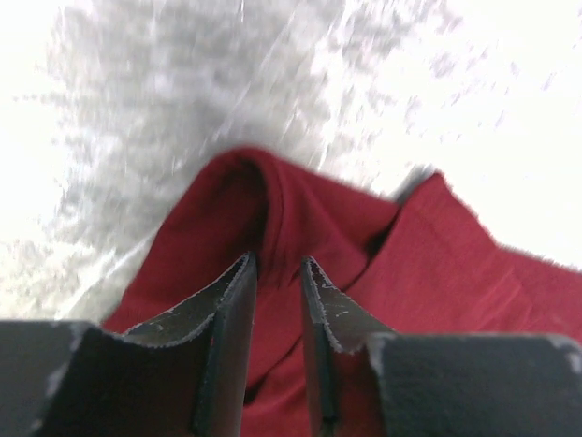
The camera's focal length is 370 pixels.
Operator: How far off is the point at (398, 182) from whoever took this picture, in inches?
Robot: 7.1 in
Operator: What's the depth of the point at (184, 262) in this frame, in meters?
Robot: 0.150 m
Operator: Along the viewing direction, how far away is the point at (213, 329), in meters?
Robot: 0.079 m
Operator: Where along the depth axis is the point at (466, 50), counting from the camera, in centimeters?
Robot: 16.2 cm
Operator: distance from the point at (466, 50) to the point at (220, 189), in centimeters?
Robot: 12.5 cm
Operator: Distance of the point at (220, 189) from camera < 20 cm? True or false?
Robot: true
